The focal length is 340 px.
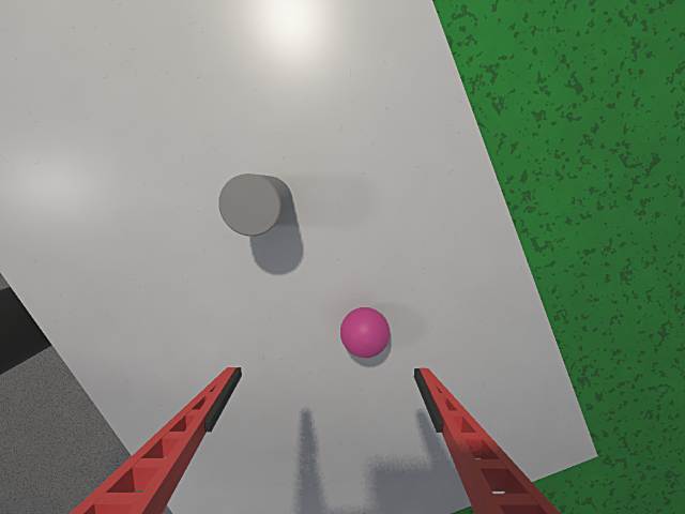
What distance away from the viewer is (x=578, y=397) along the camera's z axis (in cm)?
33.5

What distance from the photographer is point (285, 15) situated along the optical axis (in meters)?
0.260

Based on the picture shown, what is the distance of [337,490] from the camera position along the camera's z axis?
35.2 cm

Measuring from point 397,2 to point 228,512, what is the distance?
49.7cm

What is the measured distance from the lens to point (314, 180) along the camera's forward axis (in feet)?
0.938

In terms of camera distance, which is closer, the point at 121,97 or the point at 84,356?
the point at 121,97

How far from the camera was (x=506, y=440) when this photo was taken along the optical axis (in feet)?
1.124

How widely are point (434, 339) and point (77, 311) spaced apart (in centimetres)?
32.6

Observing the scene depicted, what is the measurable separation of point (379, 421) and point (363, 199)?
0.710 feet

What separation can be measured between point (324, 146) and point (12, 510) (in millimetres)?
2098

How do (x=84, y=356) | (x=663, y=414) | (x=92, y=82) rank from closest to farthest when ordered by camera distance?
(x=92, y=82), (x=84, y=356), (x=663, y=414)

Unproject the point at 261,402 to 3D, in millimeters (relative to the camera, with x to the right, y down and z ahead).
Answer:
(-78, 140, 329)

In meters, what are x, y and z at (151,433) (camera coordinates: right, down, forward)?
(-0.188, 0.173, 0.335)

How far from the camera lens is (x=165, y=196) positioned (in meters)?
0.287

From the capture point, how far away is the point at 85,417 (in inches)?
52.07

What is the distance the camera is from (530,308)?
31.3 centimetres

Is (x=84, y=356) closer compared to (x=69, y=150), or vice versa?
(x=69, y=150)
